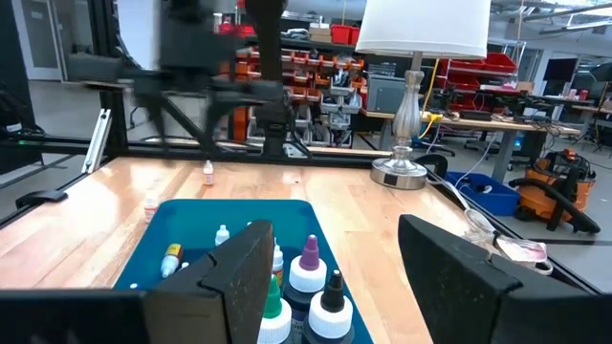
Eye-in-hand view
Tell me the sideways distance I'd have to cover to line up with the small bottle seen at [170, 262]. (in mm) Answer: left 164
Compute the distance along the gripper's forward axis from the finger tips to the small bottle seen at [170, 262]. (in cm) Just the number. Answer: 19.4
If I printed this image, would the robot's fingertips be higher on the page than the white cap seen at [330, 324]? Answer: yes
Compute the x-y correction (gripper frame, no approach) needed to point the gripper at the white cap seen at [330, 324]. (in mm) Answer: right 4 / down 97
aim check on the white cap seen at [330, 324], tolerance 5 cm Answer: no
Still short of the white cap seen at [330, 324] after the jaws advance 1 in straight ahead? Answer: yes
